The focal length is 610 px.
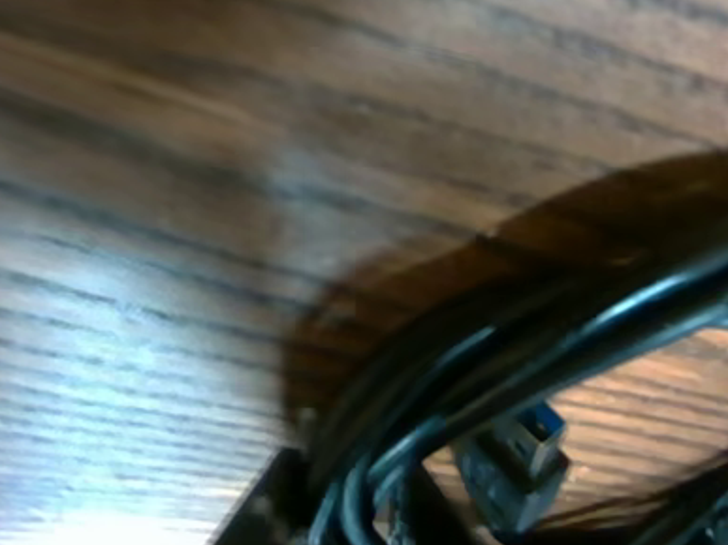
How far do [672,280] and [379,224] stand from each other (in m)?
0.04

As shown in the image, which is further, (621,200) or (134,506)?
(134,506)

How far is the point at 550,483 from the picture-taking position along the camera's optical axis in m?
0.09

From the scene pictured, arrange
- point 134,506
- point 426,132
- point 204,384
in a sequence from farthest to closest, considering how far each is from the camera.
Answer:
point 134,506, point 204,384, point 426,132

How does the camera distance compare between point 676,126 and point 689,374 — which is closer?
point 676,126

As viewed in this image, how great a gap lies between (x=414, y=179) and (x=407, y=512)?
0.139 feet

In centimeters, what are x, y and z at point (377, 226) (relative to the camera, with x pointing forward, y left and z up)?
(7.0, -0.1, 0.5)

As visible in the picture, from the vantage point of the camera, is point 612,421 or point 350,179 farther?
point 612,421

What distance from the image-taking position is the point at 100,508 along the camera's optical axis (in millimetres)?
104

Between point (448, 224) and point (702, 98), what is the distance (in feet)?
0.10

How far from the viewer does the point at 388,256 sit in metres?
0.07

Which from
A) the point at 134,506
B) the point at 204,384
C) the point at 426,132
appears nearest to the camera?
the point at 426,132

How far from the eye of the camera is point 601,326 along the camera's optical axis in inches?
2.93

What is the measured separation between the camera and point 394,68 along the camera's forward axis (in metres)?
0.06

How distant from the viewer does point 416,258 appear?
74 millimetres

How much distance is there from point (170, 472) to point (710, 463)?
109 mm

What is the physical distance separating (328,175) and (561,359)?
0.122 ft

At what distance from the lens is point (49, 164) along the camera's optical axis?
58 millimetres

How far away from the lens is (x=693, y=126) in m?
0.07

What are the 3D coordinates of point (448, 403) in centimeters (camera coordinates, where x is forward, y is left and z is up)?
(8.0, -1.1, -1.7)

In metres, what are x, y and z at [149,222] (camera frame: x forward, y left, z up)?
(0.064, 0.023, 0.005)

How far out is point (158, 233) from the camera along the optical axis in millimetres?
66

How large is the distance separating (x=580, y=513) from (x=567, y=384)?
0.07m
